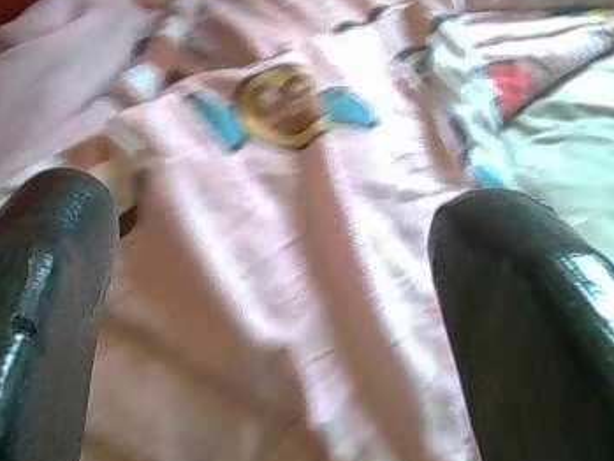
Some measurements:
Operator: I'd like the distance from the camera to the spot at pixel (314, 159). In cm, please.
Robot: Depth: 44.5 cm.
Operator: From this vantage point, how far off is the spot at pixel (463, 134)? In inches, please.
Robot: About 20.5 in.
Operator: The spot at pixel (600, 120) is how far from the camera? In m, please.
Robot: 0.635 m or so.
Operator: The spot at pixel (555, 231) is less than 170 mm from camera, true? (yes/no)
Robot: yes
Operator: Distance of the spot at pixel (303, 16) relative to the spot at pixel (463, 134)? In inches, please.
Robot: It comes to 9.6 in.
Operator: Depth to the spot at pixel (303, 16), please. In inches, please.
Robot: Maybe 26.9 in.
